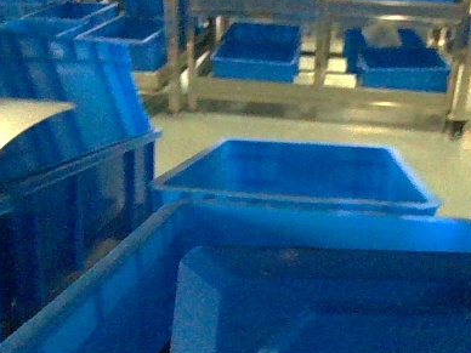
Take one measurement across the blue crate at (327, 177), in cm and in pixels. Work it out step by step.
Physical span ≈ 32.1 cm
Endpoints: (167, 172), (420, 180)
Span in pixels = √((420 - 167)² + (180 - 172)²) = 253 px
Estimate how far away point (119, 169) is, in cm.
78.1
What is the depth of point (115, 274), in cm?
33.2
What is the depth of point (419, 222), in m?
0.486
